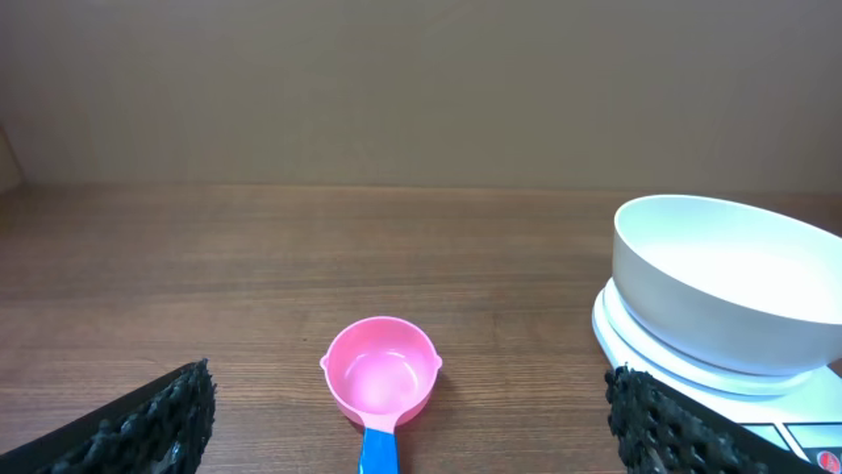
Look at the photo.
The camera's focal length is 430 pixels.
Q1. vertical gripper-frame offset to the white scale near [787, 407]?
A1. 14.7 cm down relative to the gripper axis.

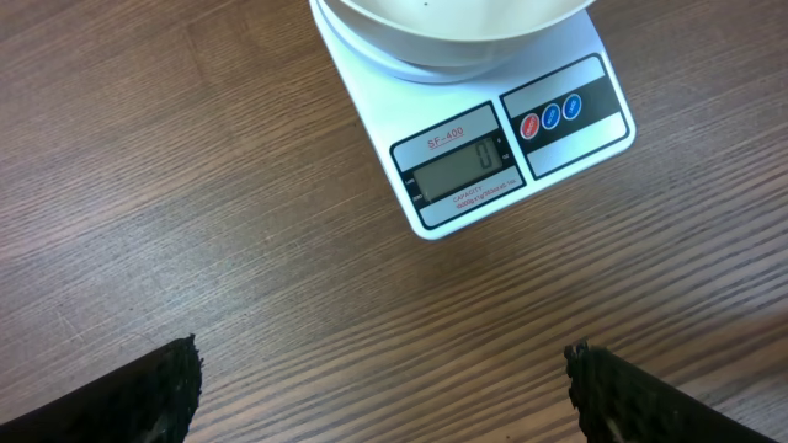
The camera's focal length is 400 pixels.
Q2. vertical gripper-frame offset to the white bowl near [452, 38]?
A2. 6.8 cm up relative to the gripper axis.

